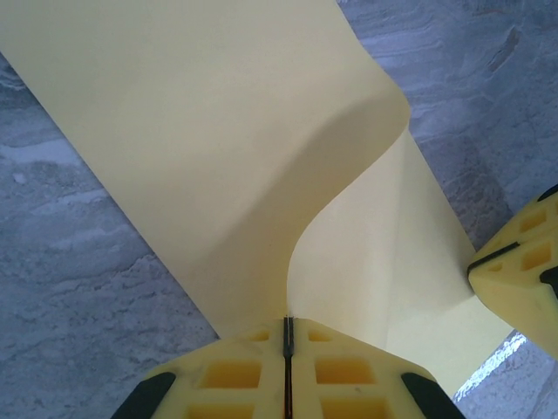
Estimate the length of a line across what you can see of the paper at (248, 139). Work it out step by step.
True span: about 9.5 cm
Opposite edges: (136, 226), (365, 51)
Apparent span = sqrt((365 - 136)^2 + (226 - 51)^2) = 288 px
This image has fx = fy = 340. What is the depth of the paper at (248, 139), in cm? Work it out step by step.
Depth = focal length * true span / apparent span = 340 * 9.5 / 288 = 11.2 cm
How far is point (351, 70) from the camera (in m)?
0.118
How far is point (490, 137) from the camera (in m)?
0.137
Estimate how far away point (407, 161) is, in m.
0.125
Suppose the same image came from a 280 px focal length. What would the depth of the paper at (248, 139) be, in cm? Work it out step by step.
Depth = focal length * true span / apparent span = 280 * 9.5 / 288 = 9.2 cm
